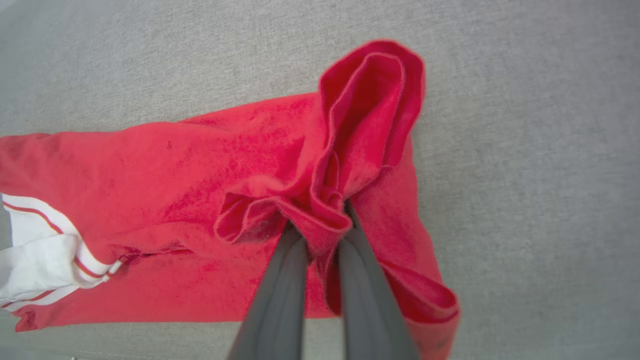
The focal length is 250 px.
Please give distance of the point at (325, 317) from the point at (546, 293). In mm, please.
Close to 122 mm.
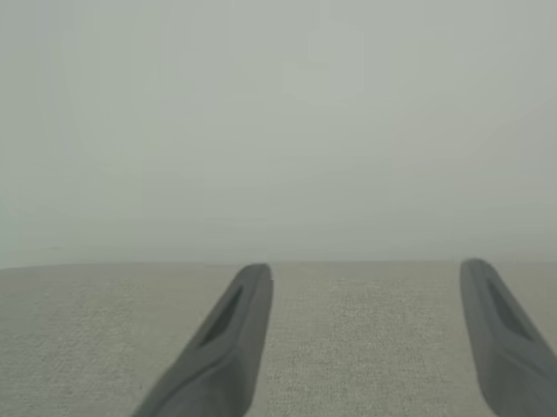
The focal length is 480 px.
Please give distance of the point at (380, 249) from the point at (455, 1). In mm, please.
Close to 325 mm.
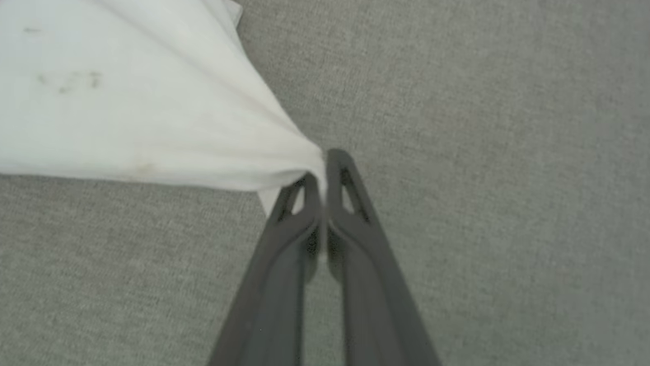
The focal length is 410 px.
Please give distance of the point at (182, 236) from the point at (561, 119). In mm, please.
Close to 187 mm.
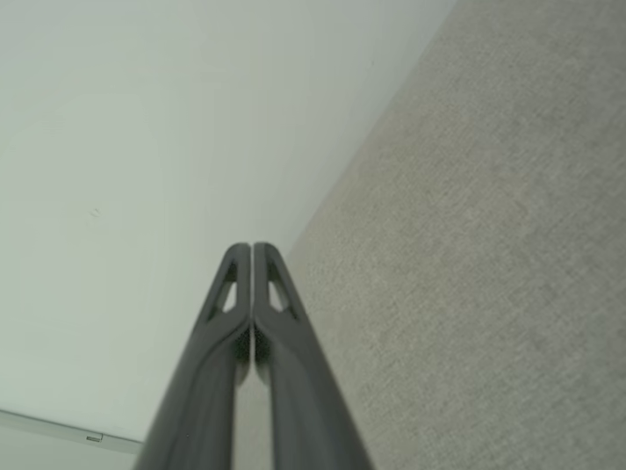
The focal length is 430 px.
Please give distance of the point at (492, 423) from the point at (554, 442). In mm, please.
Close to 24 mm.
